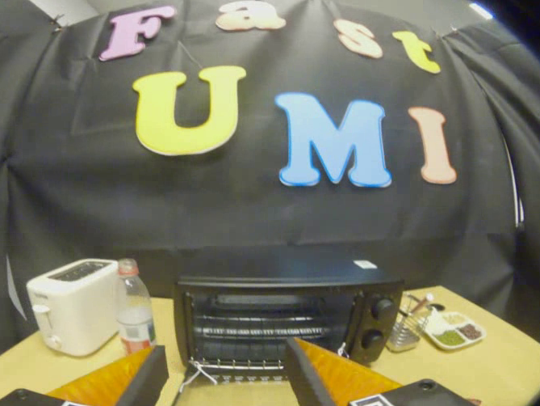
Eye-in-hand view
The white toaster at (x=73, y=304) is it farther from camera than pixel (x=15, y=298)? Nope
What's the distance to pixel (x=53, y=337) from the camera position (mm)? ~292 millimetres
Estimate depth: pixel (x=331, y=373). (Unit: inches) ~3.9 inches
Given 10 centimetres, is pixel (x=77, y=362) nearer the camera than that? Nope
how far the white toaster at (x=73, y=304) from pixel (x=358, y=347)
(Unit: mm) ~510 millimetres
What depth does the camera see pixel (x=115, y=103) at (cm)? ~65.6 centimetres
